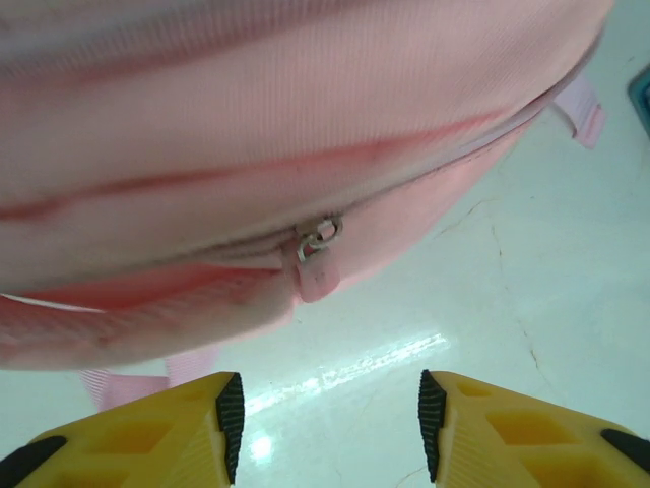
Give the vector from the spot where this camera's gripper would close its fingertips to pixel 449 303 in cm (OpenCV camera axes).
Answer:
(7.4, 0.3, 15.0)

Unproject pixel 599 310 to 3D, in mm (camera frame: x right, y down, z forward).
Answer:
(190, 48, 274)

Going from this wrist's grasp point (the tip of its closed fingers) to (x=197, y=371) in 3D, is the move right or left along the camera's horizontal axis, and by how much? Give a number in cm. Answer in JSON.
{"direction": "left", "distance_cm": 6.9}

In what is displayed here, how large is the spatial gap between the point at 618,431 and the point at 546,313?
0.225 meters

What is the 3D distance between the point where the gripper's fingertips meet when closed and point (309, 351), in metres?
0.132

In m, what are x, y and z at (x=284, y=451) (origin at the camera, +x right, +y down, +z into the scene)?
(-0.023, 0.118, 0.223)

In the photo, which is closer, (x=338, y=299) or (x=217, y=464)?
(x=217, y=464)

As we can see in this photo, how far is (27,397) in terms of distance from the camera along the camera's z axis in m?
0.188

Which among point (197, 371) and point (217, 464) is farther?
point (197, 371)

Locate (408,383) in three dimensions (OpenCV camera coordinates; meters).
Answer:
(0.050, 0.086, 0.240)

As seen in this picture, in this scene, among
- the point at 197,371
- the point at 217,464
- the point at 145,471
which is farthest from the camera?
the point at 197,371

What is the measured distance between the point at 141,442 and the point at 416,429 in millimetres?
211

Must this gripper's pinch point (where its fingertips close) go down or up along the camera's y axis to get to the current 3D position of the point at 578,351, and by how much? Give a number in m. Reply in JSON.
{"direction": "down", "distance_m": 0.041}

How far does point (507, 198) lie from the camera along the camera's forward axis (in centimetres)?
24.9

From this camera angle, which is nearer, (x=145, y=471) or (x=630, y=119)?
(x=145, y=471)

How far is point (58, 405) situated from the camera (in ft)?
0.628

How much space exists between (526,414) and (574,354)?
0.809ft

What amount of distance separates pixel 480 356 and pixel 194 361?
0.567 feet

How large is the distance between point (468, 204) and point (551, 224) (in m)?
0.064

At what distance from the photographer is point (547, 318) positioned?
264 millimetres

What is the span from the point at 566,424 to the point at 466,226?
0.188 metres

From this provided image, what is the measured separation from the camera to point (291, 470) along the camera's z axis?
225mm

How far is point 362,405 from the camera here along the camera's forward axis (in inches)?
9.18

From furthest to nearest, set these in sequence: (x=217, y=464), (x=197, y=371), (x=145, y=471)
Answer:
(x=197, y=371)
(x=217, y=464)
(x=145, y=471)

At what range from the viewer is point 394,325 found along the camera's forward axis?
0.771 ft

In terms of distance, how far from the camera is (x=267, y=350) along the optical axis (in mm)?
216

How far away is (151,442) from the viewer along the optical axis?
70 mm
